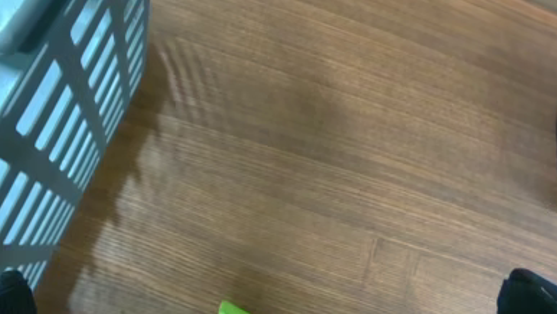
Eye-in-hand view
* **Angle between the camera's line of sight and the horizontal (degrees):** 73
